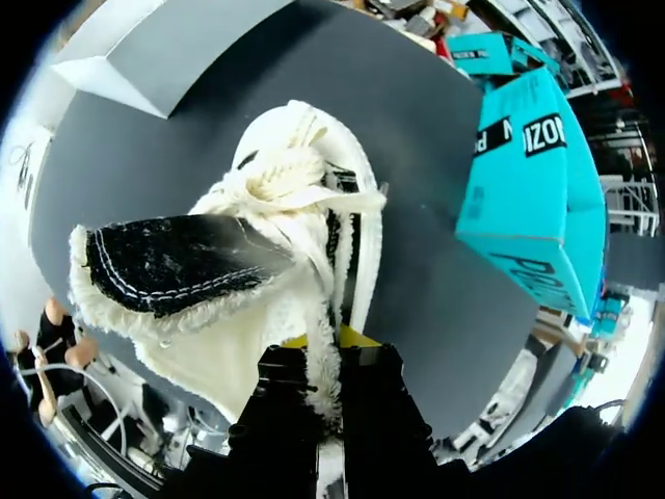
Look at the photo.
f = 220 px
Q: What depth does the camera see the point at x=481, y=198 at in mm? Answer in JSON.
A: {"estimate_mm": 224}
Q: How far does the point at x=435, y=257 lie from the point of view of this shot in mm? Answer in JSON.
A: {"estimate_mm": 257}
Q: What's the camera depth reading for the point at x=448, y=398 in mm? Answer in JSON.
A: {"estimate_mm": 295}
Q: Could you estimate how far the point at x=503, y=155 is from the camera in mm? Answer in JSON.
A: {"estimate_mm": 196}
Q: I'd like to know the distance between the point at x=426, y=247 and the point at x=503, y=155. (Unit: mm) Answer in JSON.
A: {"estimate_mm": 163}
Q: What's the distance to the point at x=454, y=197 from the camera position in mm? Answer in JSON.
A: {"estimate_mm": 256}
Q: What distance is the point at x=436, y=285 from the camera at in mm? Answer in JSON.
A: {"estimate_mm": 261}
